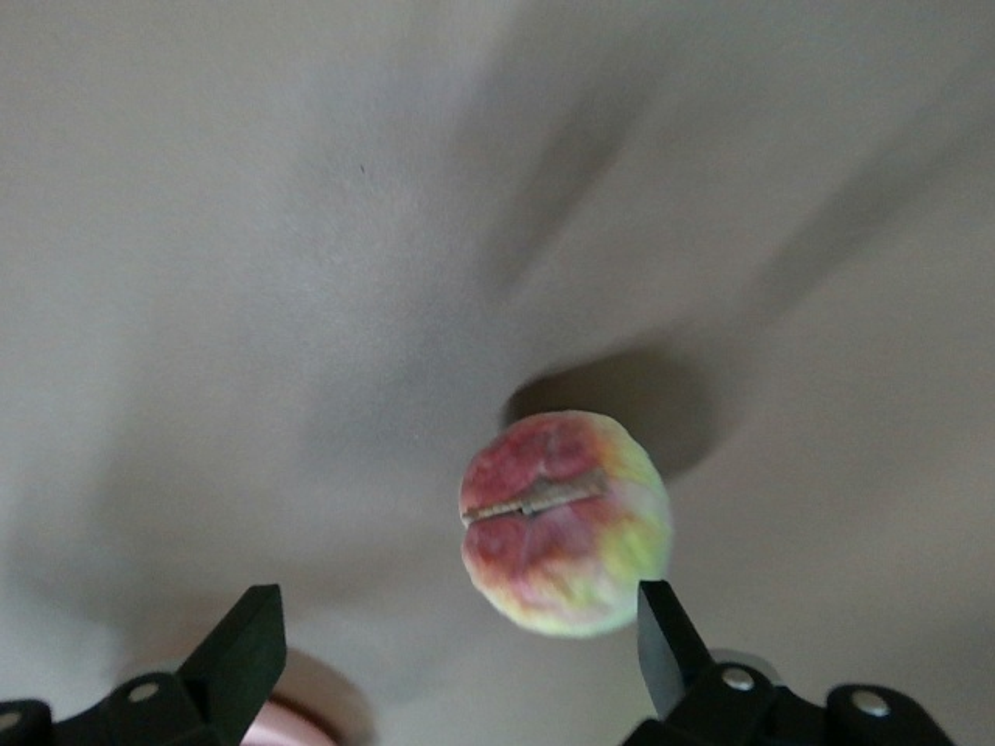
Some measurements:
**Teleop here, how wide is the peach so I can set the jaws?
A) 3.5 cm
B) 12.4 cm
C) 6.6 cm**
C)

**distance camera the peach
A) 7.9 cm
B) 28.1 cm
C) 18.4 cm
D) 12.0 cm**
C)

